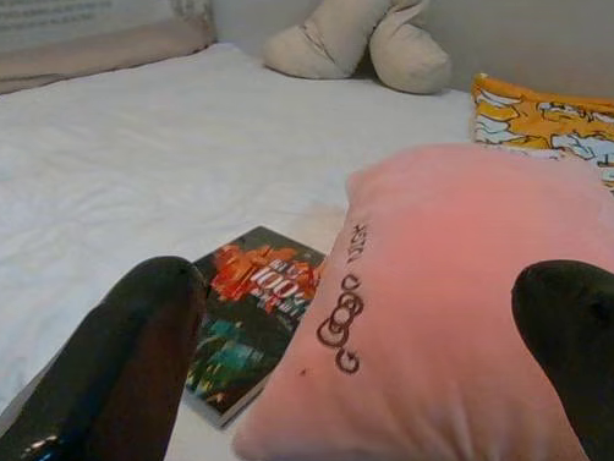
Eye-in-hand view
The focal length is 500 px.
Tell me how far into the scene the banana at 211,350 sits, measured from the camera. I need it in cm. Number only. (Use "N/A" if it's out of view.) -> N/A
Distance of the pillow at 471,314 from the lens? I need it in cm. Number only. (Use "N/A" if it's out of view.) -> 24.7
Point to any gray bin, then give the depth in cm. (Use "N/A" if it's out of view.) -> N/A
